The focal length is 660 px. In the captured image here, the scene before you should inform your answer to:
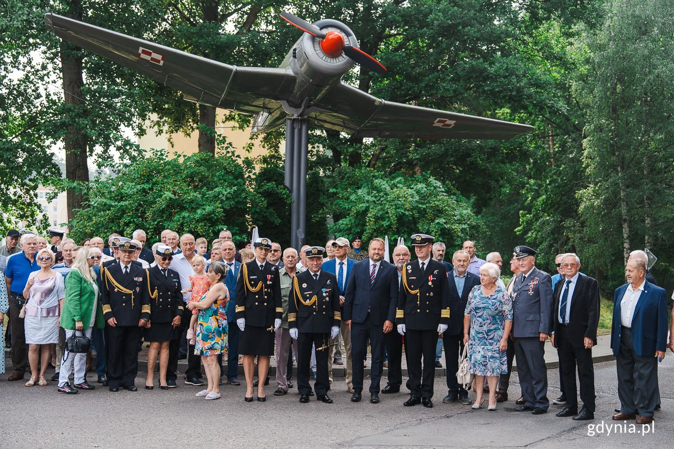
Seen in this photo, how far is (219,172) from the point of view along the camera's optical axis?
595 inches

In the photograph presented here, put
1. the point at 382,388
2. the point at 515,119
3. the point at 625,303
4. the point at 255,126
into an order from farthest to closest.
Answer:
the point at 515,119 → the point at 255,126 → the point at 382,388 → the point at 625,303

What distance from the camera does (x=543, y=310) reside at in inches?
302

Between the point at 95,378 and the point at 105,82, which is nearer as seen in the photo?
the point at 95,378

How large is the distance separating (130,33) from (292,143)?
662 centimetres

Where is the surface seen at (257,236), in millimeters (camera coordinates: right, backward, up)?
(-1616, -13406, -246)

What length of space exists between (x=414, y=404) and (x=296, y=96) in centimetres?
1001

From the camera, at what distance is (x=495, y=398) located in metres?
7.75

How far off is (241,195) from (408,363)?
26.0ft

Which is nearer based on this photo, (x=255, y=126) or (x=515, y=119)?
(x=255, y=126)

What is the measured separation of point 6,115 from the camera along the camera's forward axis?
64.4ft

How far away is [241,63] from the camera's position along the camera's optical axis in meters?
21.1

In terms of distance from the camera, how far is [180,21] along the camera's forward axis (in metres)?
24.0

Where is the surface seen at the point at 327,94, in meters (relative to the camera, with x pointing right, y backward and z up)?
(-0.22, -15.98, 3.15)

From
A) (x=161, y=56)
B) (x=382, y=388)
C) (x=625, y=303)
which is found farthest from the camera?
(x=161, y=56)

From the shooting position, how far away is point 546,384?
302 inches

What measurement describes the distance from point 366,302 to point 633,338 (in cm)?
311

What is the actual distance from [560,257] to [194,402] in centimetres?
499

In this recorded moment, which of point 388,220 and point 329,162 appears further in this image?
point 329,162

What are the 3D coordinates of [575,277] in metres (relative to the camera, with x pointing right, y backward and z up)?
(2.75, -7.57, -0.61)

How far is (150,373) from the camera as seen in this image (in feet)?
28.3

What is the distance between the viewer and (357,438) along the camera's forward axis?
20.4 feet

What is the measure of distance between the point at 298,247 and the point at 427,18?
27.6 ft
